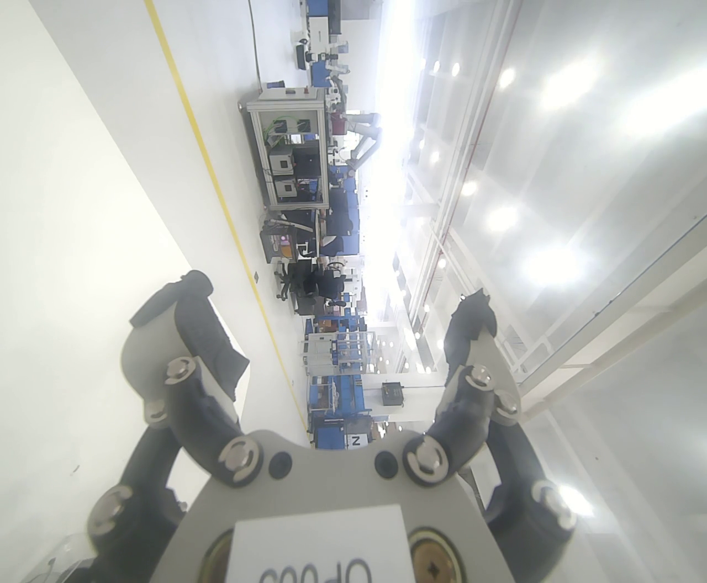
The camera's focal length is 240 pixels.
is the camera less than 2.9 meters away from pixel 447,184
No.

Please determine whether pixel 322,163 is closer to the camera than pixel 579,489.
Yes.

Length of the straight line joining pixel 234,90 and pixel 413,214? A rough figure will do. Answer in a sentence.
My estimate is 4.5 meters.

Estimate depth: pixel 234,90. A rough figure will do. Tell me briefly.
Depth: 2.2 meters.

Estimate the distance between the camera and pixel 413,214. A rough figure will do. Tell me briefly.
Roughly 5.8 meters from the viewpoint.

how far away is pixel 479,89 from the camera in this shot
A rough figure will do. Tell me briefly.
Somewhere near 4.0 meters.

